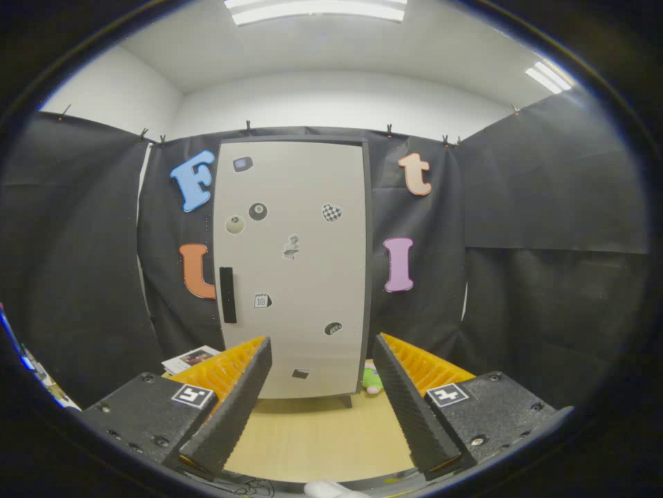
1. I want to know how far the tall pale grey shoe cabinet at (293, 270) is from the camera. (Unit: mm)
The distance from the camera to the tall pale grey shoe cabinet at (293, 270) is 519mm.
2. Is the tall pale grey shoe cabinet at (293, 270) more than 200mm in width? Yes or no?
yes
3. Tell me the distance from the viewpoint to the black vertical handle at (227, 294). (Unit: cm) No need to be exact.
The depth of the black vertical handle at (227, 294) is 49cm.
